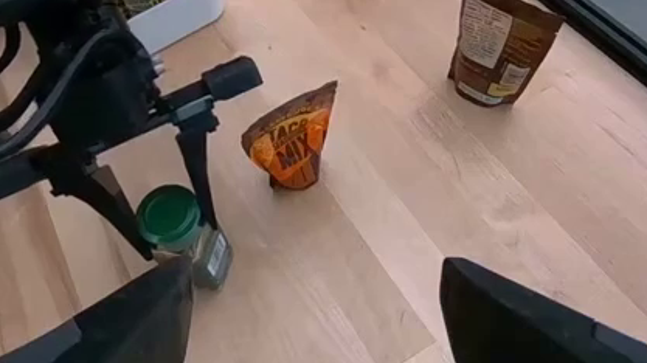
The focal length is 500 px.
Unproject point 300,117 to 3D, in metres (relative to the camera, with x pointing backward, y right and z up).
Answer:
(-0.377, -0.018, 0.048)

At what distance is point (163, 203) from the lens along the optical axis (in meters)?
0.329

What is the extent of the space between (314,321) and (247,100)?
0.230 metres

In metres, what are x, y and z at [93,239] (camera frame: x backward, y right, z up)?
(-0.433, -0.207, -0.052)

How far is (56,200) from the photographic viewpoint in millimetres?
453

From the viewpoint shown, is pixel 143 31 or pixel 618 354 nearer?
pixel 618 354

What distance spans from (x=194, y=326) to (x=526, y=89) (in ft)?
1.213

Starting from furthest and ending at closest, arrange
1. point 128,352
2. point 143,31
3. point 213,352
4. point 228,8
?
point 228,8
point 143,31
point 213,352
point 128,352

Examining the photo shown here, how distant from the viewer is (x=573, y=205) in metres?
0.436

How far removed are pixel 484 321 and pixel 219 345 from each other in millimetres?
332

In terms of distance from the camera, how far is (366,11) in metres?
0.554

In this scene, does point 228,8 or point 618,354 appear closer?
point 618,354

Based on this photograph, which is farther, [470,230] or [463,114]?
[463,114]

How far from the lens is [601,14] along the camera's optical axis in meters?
0.511

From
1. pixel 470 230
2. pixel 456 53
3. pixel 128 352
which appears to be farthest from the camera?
pixel 456 53

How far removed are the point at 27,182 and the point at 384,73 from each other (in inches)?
13.55

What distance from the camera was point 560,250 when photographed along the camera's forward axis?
0.417 m

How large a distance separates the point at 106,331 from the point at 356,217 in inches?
14.73

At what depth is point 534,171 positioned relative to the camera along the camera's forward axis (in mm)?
453

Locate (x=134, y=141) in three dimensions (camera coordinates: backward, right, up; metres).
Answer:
(-0.483, -0.188, 0.039)

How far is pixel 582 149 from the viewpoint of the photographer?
0.461m

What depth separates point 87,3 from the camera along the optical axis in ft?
0.893
